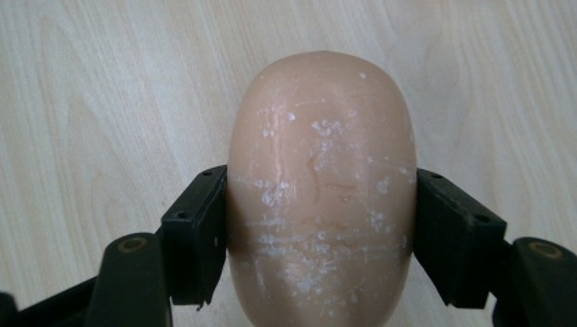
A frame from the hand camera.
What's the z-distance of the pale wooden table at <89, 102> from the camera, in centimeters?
14.2cm.
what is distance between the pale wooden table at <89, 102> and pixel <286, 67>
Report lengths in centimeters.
Around 11.5cm.
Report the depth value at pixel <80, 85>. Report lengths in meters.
Estimated at 0.142m.
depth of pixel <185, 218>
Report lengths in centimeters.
It's 6.6cm away.
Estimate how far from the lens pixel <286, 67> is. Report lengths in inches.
3.1in or so.
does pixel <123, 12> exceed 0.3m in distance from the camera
no
